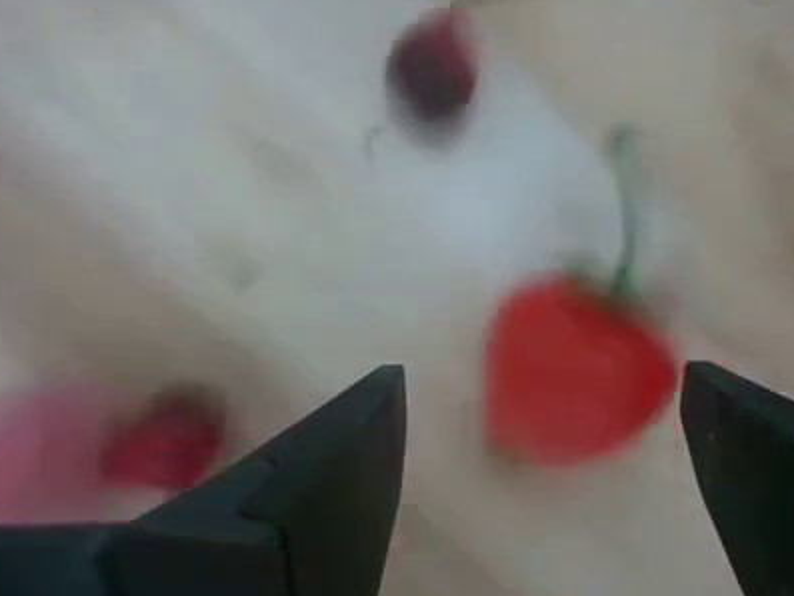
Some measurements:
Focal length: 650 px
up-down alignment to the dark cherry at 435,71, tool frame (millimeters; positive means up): 48
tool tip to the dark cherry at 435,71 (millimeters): 77
